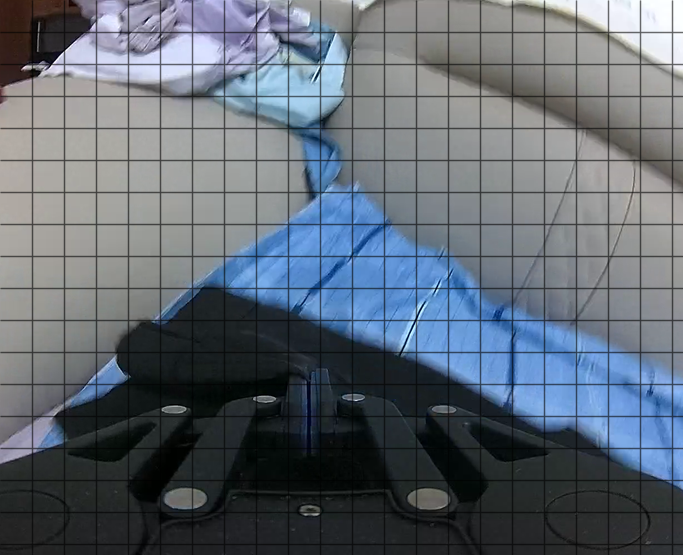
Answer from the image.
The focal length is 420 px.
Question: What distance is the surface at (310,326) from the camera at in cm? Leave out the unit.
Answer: 33.0

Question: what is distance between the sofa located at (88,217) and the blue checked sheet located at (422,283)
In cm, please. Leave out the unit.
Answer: 34.0

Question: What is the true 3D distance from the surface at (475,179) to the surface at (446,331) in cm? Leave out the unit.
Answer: 18.3

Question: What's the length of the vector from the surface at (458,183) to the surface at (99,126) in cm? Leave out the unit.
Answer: 38.5

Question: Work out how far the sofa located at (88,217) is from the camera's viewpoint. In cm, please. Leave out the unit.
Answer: 27.3

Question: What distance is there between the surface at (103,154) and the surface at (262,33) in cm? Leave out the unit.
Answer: 29.3

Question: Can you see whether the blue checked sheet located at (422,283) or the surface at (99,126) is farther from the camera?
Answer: blue checked sheet located at (422,283)

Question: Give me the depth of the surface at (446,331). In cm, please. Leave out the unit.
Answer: 40.0

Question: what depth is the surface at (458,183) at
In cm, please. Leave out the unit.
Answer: 46.6

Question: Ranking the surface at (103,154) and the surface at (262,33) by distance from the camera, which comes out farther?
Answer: surface at (262,33)

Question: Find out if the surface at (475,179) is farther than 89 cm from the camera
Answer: nope

